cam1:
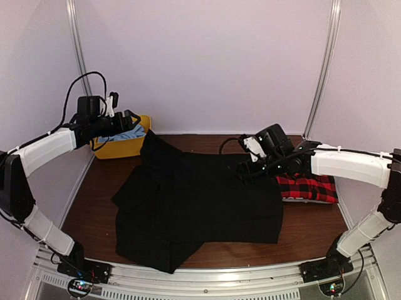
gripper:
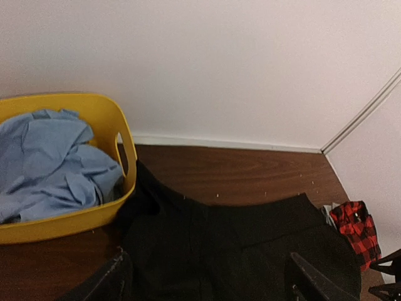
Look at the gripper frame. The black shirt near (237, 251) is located 33 cm from the end effector's fingertips.
